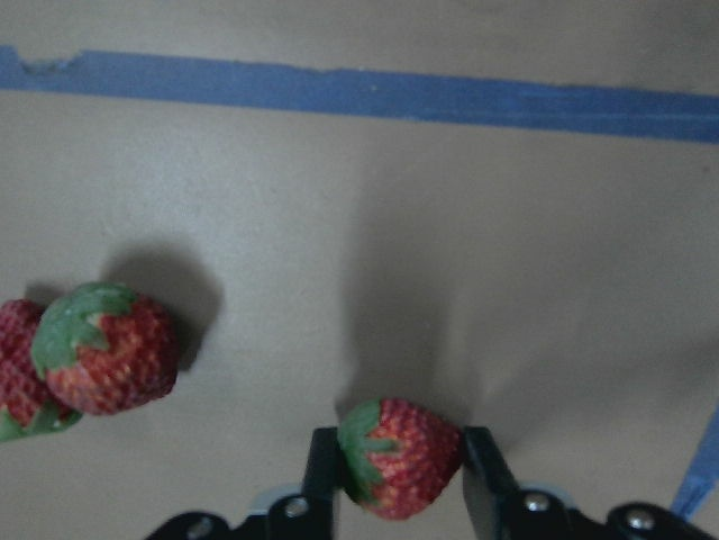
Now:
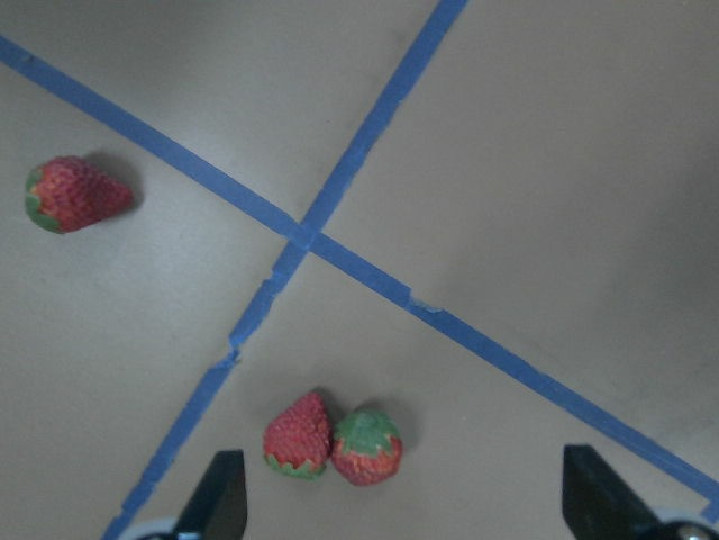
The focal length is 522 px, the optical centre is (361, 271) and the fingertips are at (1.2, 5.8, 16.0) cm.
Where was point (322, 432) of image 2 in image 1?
[21, 356]
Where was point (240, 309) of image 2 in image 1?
out of view
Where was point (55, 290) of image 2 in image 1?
out of view
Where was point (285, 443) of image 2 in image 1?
out of view
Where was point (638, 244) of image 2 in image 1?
out of view
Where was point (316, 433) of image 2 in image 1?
[7, 363]
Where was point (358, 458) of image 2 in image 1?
[65, 374]
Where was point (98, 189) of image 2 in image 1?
out of view
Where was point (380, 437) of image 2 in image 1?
[78, 327]
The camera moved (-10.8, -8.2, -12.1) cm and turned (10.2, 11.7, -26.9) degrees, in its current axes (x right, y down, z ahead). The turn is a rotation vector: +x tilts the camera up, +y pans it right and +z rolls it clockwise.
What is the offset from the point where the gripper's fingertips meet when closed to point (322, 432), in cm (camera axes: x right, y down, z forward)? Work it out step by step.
Match in image 1: (21, 356)
Lens distortion: small
With the camera's turn undone = (21, 356) rotated by (-10.2, -11.7, 26.9) degrees = (-189, 248)
Disparity in x = -189 - 322 = -511 px
Pixels from centre = -189 - 361 = -550 px
Depth = (focal length * move right - pixels from centre * move ahead) / disparity = (522 * (-10.8) - (-550) * (-12.1)) / (-511) = (-5637.6 - 6655) / (-511) = -12292.6 / (-511) = 24.1 cm
Right of the camera = (x - centre x) * depth / focal length = (322 - 361) * 24.1 / 522 = -1.8 cm
Down from the camera = (y - centre y) * depth / focal length = (432 - 271) * 24.1 / 522 = 7.4 cm
From the fingertips = (right, down, depth) - fingertips = (-1.8, 7.4, 24.1) - (1.2, 5.8, 16.0) = (-3.0, 1.6, 8.1) cm
Between the fingers? no
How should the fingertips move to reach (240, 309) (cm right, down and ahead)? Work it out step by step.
Match in image 1: out of view, so can't triangulate
Depth by eye ≈ 23.9 cm
Right of the camera = (x - centre x) * depth / focal length = (240 - 361) * 23.9 / 522 = -5.5 cm
Down from the camera = (y - centre y) * depth / focal length = (309 - 271) * 23.9 / 522 = 1.7 cm
From the fingertips = (right, down, depth) - fingertips = (-5.5, 1.7, 23.9) - (1.2, 5.8, 16.0) = (-6.7, -4.1, 7.9) cm
Between the fingers? no
